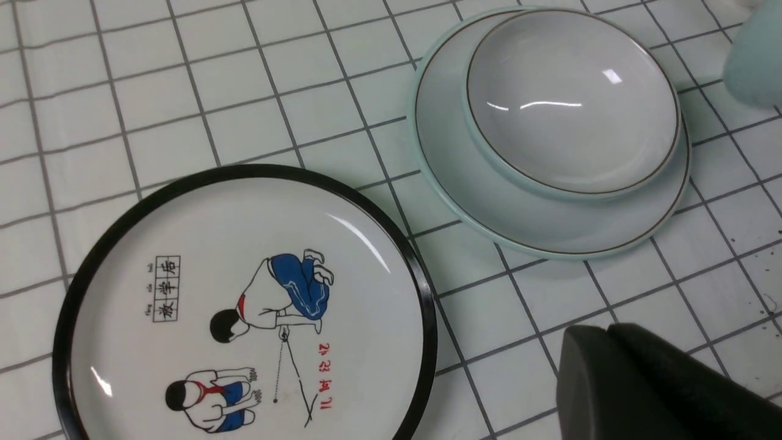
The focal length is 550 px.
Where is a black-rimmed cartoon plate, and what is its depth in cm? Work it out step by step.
Pixel: (248, 327)
Opposite edges: (65, 302), (432, 302)
Apparent size = 432 - 65 = 367 px
True size ~ 18.6 cm
Distance from the camera = focal length * true size / apparent size = 550 * 18.6 / 367 = 27.9 cm
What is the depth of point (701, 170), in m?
0.373
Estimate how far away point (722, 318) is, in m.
0.335
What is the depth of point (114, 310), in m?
0.289
